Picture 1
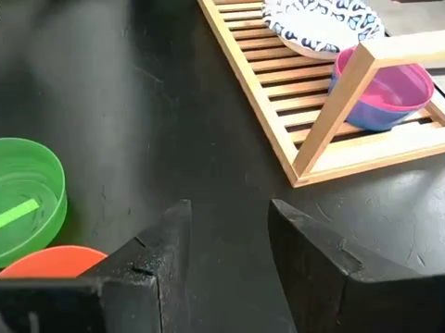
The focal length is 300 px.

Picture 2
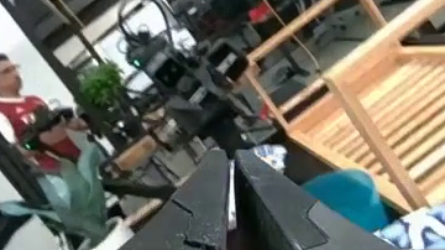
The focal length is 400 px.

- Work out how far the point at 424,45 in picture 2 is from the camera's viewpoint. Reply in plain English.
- Measured from the camera, the point at 424,45 in picture 2 is 683 mm away.
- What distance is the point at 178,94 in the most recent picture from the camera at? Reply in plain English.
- Judging by eye, the point at 178,94 in the most recent picture is 588 mm from the camera.
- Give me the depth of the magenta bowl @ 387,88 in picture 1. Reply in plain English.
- The distance between the lens and the magenta bowl @ 387,88 in picture 1 is 416 mm.
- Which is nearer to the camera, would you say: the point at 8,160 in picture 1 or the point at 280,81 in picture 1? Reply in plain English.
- In the depth comparison of the point at 8,160 in picture 1 and the point at 280,81 in picture 1, the closer one is the point at 8,160 in picture 1.
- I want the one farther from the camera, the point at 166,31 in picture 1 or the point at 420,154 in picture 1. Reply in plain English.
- Ranking the point at 166,31 in picture 1 and the point at 420,154 in picture 1 by depth, the farther comes out as the point at 166,31 in picture 1.
